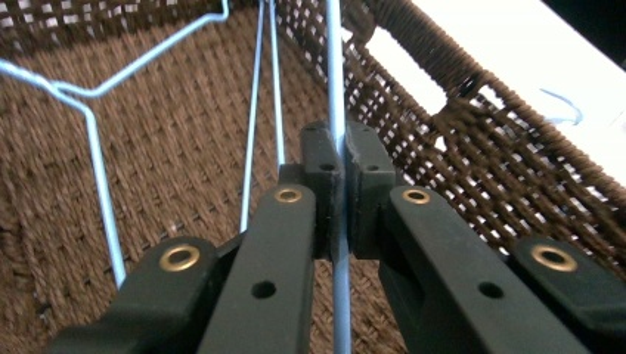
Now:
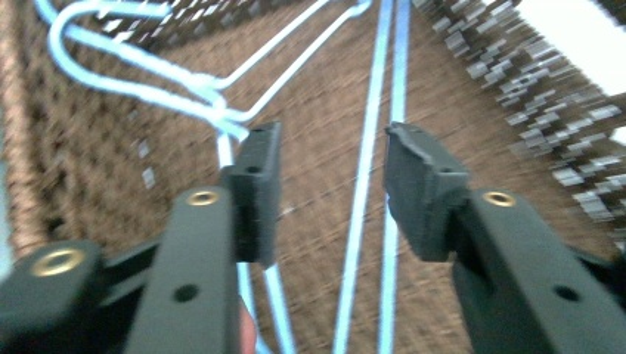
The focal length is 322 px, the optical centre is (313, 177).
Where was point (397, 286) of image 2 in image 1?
hidden
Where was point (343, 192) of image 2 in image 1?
[229, 205]
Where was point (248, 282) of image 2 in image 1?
hidden
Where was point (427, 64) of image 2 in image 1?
[297, 90]
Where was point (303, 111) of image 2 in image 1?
[184, 129]
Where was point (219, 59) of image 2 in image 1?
[83, 73]
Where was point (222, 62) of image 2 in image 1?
[87, 76]
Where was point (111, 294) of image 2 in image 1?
on the gripper
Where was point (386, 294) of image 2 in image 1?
hidden
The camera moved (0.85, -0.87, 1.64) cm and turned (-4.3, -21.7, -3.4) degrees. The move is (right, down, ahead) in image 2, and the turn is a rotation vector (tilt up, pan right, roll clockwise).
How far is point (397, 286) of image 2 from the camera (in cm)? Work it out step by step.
Same point in image 1: hidden, so can't triangulate
Depth by eye ~ 19.0 cm
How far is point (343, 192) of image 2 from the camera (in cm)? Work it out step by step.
Same point in image 1: (229, 205)
Lens distortion: small
With the camera's turn undone = (229, 205) rotated by (4.3, 21.7, 3.4) degrees = (352, 179)
Shift in y = 179 - 192 = -13 px
Pixels from centre = 179 - 177 = 2 px
Depth = (focal length * move down - pixels from centre * move ahead) / shift = (322 * (-0.87) - 2 * 1.64) / (-13) = (-280.14 - 3.28) / (-13) = -283.42 / (-13) = 21.8 cm
